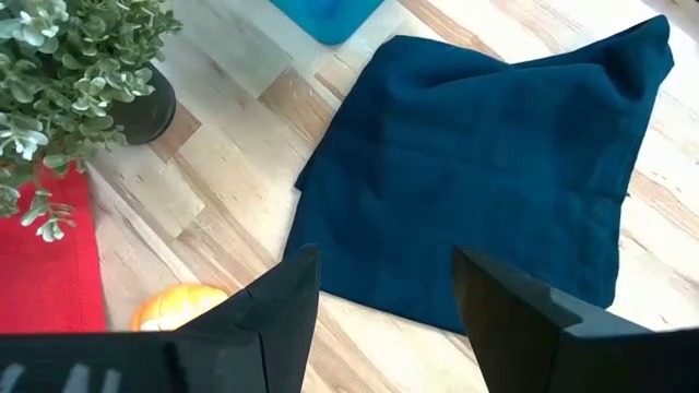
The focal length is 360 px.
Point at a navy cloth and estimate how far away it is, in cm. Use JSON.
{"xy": [474, 156], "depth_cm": 25.1}
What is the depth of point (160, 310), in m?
0.239
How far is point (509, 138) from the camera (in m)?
0.249
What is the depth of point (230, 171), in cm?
27.8
